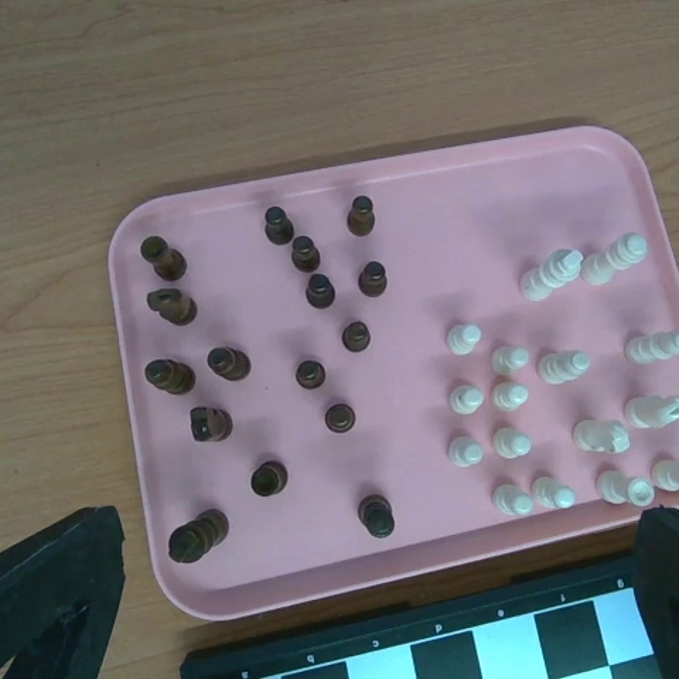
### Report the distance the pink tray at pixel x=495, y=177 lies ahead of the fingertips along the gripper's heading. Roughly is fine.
26 centimetres

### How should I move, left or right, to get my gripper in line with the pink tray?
right

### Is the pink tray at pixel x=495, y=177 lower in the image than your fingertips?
no

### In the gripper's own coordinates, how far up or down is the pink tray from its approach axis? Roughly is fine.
up 2 centimetres

